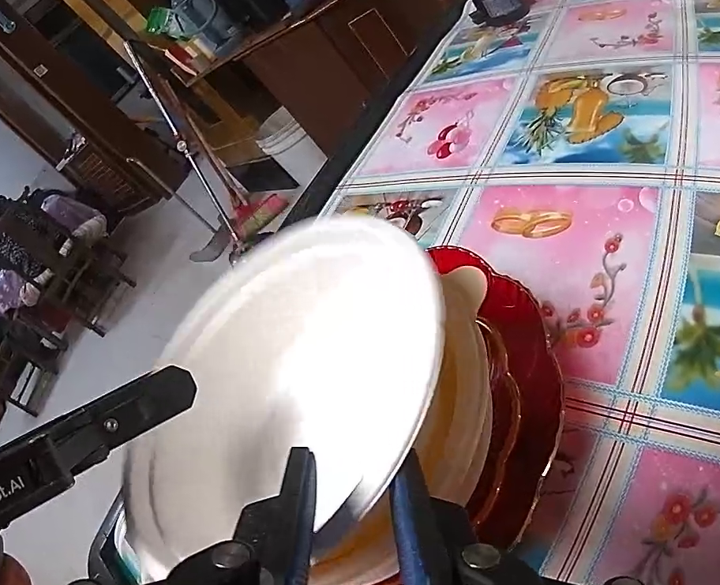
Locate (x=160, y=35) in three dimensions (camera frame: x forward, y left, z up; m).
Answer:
(1.740, 0.833, 1.117)

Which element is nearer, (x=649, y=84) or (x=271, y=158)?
(x=649, y=84)

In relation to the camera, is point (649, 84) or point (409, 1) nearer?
point (649, 84)

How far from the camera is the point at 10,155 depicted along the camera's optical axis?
11.913 ft

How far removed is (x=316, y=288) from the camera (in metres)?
0.192

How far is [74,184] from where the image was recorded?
12.016 ft

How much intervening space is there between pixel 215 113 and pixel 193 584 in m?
2.324

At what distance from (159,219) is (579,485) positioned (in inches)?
145.55

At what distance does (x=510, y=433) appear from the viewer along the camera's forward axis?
0.181 m

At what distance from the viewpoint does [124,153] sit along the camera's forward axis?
10.387 feet

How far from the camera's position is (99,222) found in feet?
9.469

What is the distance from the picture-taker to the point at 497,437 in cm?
18.2

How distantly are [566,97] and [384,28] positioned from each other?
1245 millimetres

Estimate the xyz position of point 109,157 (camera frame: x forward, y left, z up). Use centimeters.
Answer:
(321.3, 186.9, 105.5)

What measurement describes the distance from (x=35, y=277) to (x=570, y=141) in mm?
3126

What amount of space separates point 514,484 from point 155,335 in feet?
7.960

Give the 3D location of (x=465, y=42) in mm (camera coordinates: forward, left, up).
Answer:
(506, -124, 295)

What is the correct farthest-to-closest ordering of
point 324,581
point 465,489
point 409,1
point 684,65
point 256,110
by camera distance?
1. point 256,110
2. point 409,1
3. point 684,65
4. point 465,489
5. point 324,581

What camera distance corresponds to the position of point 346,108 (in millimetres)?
1623

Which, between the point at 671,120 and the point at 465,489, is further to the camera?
the point at 671,120

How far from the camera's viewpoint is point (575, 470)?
182 millimetres

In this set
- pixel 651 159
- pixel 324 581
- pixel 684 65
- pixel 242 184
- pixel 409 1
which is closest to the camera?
pixel 324 581

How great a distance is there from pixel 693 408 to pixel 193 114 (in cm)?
238.5
